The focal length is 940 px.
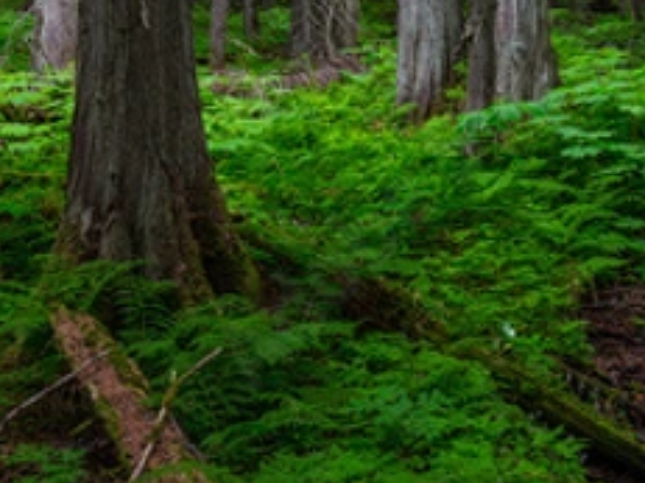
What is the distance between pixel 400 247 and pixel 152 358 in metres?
2.64

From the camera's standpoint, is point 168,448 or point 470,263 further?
point 470,263

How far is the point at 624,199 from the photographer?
7.05 m

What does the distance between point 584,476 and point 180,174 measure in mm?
2358

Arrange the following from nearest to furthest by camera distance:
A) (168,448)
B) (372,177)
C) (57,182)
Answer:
1. (168,448)
2. (57,182)
3. (372,177)

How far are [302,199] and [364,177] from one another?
2.21 ft

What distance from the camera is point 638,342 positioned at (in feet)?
19.1

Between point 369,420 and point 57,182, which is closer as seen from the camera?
point 369,420

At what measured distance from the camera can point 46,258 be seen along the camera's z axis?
4881 mm

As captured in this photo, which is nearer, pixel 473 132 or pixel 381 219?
pixel 381 219

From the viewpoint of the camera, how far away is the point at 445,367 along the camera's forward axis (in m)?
4.44

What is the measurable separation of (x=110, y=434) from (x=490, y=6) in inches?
252

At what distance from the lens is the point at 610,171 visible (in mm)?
7191

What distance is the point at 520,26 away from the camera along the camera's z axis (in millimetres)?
8730

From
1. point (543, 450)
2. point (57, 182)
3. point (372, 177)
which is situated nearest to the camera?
point (543, 450)

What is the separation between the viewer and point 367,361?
14.9ft

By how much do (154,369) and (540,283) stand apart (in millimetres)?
2908

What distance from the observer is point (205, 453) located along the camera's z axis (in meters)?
3.66

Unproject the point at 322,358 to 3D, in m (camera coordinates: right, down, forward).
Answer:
(0.01, 0.54, 4.49)

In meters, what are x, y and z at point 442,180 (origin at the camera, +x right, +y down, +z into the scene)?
(0.97, -0.49, 7.47)

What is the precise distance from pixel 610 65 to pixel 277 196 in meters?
4.98

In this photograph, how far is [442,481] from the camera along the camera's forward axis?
3632 mm

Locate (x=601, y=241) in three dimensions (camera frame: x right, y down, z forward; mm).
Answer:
(1971, 2, 6456)
